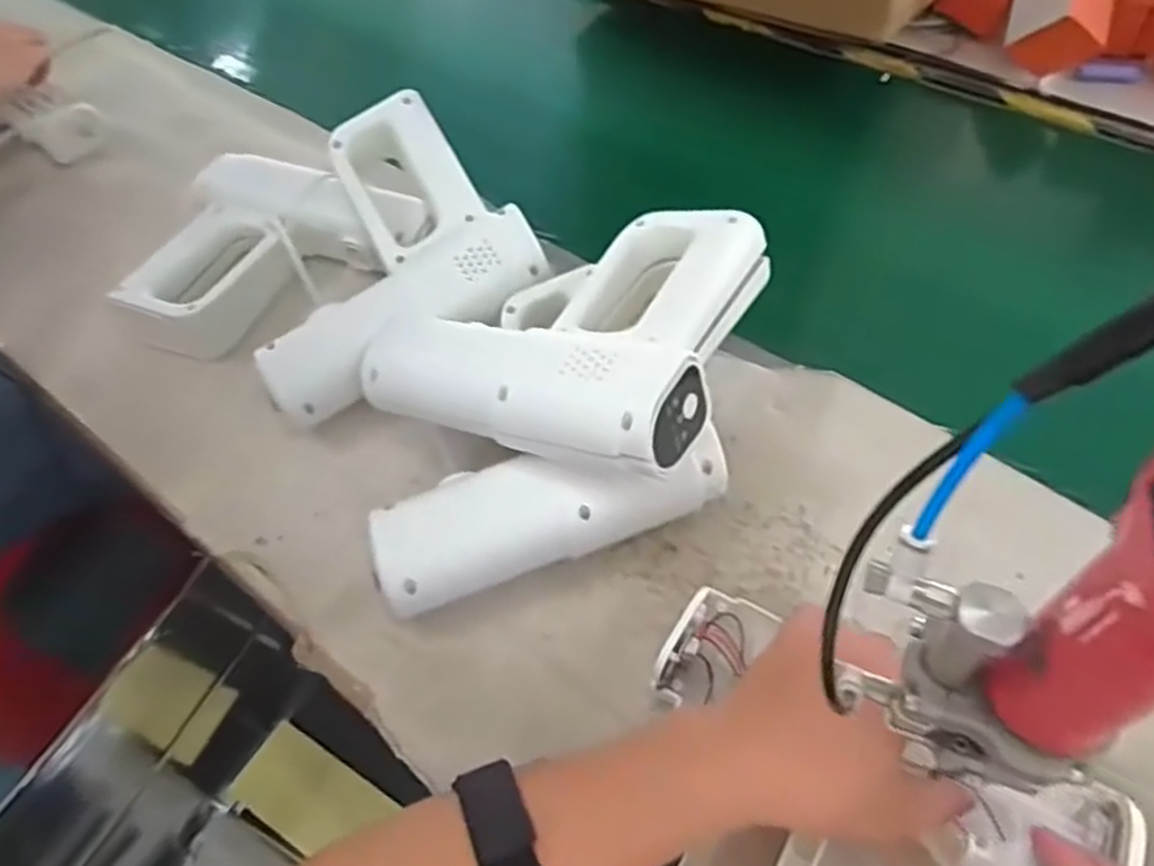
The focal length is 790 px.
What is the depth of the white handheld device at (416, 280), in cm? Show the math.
Edges: (255, 368), (518, 207)
Physical size ≈ 22.2 cm
Size in the image = √((518 - 255)² + (368 - 207)²) = 308 px
Depth = focal length · physical size / size in the image = 790 · 22.2 / 308 = 56.9 cm
